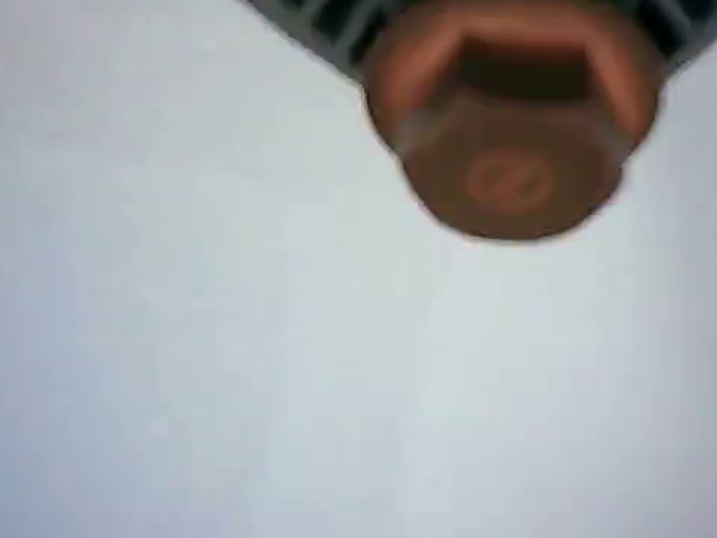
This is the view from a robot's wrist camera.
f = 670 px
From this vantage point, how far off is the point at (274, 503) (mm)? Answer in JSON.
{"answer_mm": 219}
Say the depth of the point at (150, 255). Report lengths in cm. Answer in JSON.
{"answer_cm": 19.6}
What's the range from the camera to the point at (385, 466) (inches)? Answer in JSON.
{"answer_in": 8.5}
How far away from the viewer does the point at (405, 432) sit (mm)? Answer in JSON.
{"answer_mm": 212}
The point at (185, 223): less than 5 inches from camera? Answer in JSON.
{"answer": false}
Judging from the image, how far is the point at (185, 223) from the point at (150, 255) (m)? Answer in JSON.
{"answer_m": 0.015}
